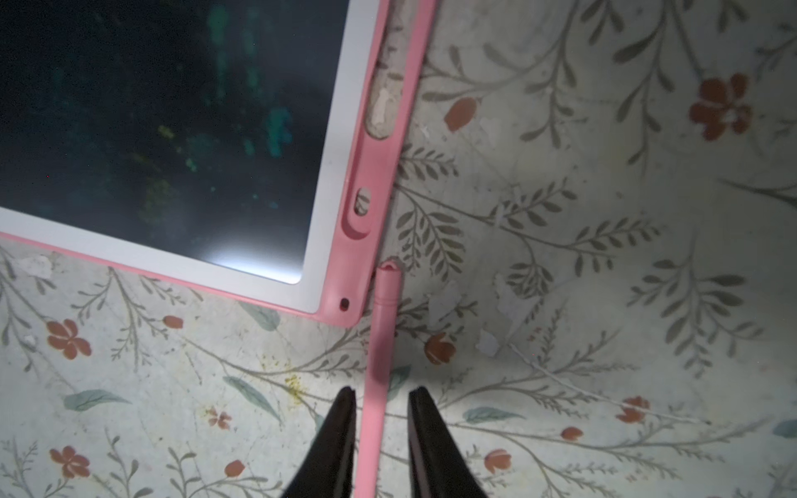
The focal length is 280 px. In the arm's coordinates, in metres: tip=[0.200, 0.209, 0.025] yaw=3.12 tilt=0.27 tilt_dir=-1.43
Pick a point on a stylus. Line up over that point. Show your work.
Stylus: pixel (381, 327)
Where the gripper would land: (389, 382)
Error right in the image ≈ -0.003 m
Error up in the image ≈ 0.021 m
Image right, in the arm's axes = (cos(yaw), sin(yaw)) = (cos(3.12), sin(3.12)) = (-1.000, 0.022)
Image up, in the arm's axes = (-sin(yaw), cos(yaw)) = (-0.022, -1.000)
Move = error right · image right + error up · image up = -0.003 · (-1.000, 0.022) + 0.021 · (-0.022, -1.000) = (0.003, -0.021) m
Target = tip + move = (0.200, 0.209) + (0.003, -0.021) = (0.203, 0.188) m
Length of the move = √(0.003² + (-0.021)²) = 0.021 m
Already lined up (within 0.02 m)? 0.021 ≥ 0.02, so no
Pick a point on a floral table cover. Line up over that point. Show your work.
Floral table cover: pixel (603, 367)
Where the gripper would land: (389, 382)
Error right in the image ≈ 0.083 m
Error up in the image ≈ 0.005 m
Image right, in the arm's axes = (cos(yaw), sin(yaw)) = (cos(3.12), sin(3.12)) = (-1.000, 0.022)
Image up, in the arm's axes = (-sin(yaw), cos(yaw)) = (-0.022, -1.000)
Move = error right · image right + error up · image up = 0.083 · (-1.000, 0.022) + 0.005 · (-0.022, -1.000) = (-0.083, -0.003) m
Target = tip + move = (0.200, 0.209) + (-0.083, -0.003) = (0.117, 0.206) m
Length of the move = √((-0.083)² + (-0.003)²) = 0.083 m
Already lined up (within 0.02 m)? 0.083 ≥ 0.02, so no
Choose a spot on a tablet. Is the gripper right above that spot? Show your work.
Tablet: pixel (375, 167)
Where the gripper would land: (389, 382)
Error right in the image ≈ -0.006 m
Error up in the image ≈ 0.074 m
Image right, in the arm's axes = (cos(yaw), sin(yaw)) = (cos(3.12), sin(3.12)) = (-1.000, 0.022)
Image up, in the arm's axes = (-sin(yaw), cos(yaw)) = (-0.022, -1.000)
Move = error right · image right + error up · image up = -0.006 · (-1.000, 0.022) + 0.074 · (-0.022, -1.000) = (0.004, -0.074) m
Target = tip + move = (0.200, 0.209) + (0.004, -0.074) = (0.204, 0.135) m
Length of the move = √(0.004² + (-0.074)²) = 0.074 m
Lined up (within 0.02 m)? 0.074 ≥ 0.02, so no
